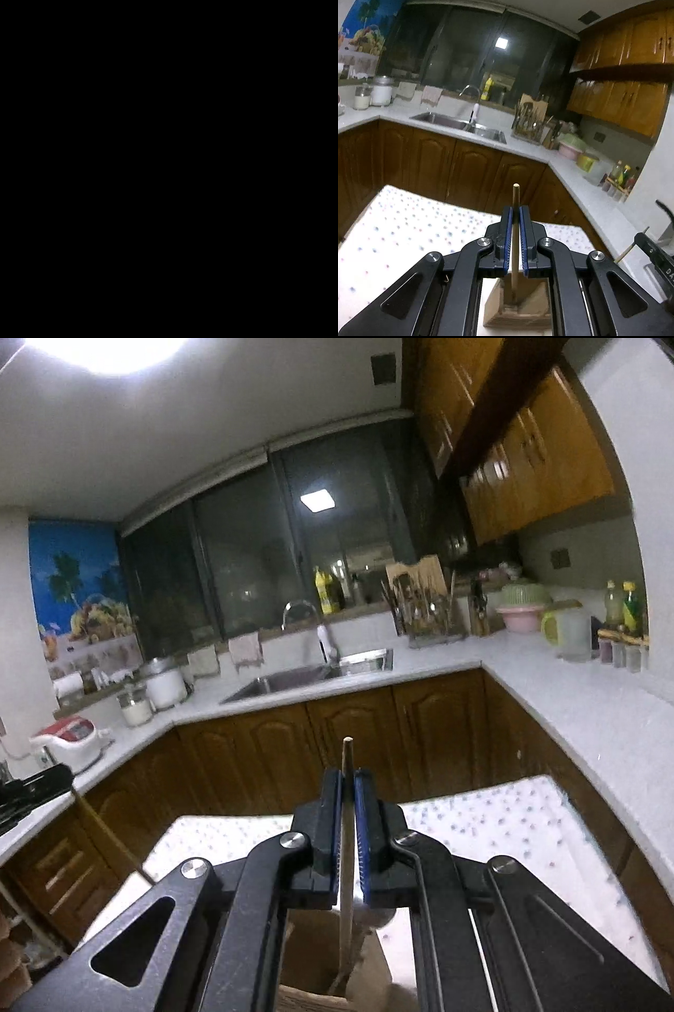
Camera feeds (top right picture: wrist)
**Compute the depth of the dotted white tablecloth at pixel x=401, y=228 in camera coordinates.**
35.7 centimeters

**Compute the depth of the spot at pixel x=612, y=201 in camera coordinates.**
89.4 centimeters

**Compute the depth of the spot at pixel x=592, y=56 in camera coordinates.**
112.3 centimeters

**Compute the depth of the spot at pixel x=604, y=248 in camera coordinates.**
51.1 centimeters

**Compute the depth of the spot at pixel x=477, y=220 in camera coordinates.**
50.1 centimeters

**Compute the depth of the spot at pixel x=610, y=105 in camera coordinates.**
101.2 centimeters

